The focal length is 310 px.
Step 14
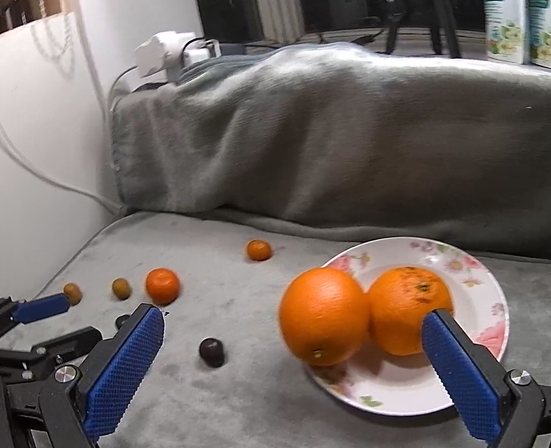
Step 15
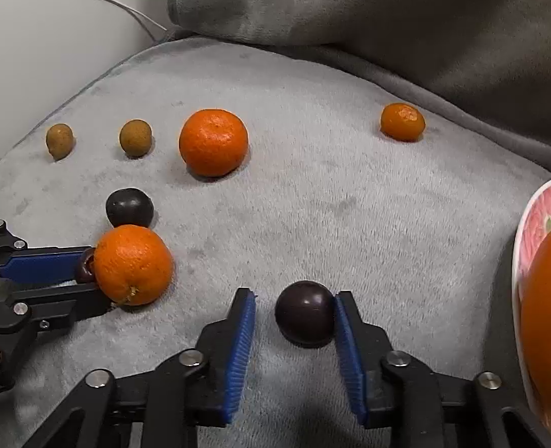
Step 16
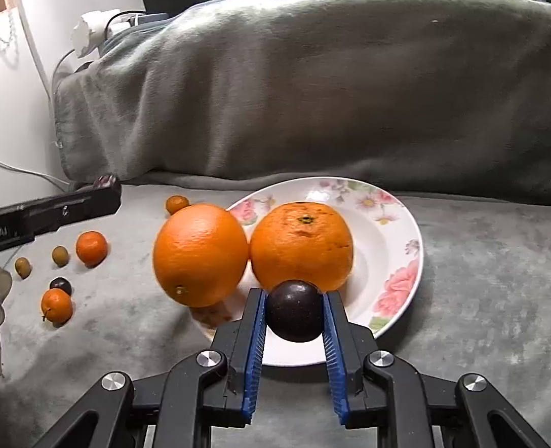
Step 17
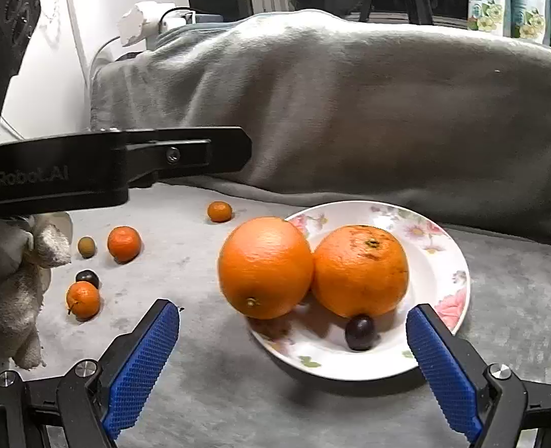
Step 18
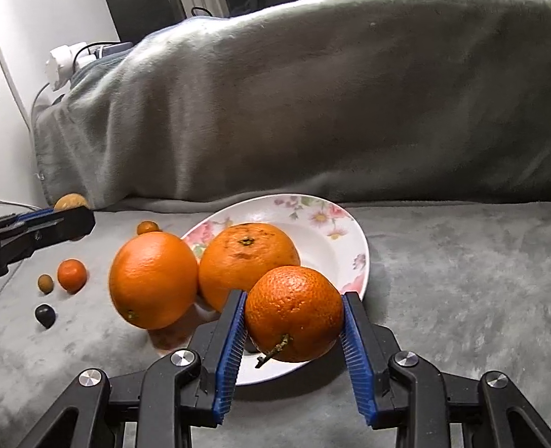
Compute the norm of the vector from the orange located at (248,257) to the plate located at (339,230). about 8.1 centimetres
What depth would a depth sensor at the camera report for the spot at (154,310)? about 18.2 centimetres
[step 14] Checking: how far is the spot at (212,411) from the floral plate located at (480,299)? about 24.2 centimetres
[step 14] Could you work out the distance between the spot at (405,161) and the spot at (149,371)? about 31.7 centimetres
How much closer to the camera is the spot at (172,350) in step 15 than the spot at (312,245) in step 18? 13.1 centimetres
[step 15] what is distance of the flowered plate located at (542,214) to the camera about 11.2 centimetres
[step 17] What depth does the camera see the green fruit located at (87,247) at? about 33.6 centimetres
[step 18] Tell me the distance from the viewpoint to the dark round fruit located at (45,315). about 28.3 centimetres
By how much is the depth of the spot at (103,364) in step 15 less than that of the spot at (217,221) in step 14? 32.7 centimetres
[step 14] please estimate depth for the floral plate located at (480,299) about 22.0 centimetres
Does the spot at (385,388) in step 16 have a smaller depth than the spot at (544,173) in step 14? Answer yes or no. yes
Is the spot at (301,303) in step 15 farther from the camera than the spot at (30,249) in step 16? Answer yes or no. no
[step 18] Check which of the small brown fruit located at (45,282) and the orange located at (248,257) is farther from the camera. the small brown fruit
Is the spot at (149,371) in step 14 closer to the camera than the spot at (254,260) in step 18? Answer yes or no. no
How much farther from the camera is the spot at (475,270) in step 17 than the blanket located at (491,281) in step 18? 5.6 centimetres
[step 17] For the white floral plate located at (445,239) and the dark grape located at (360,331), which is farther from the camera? the white floral plate
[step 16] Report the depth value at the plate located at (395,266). about 20.4 centimetres
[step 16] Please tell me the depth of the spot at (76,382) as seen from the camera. about 20.2 centimetres
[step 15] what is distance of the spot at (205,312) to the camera about 13.2 centimetres
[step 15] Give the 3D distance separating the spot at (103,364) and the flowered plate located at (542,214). about 22.1 centimetres
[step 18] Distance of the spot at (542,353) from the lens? about 12.8 centimetres
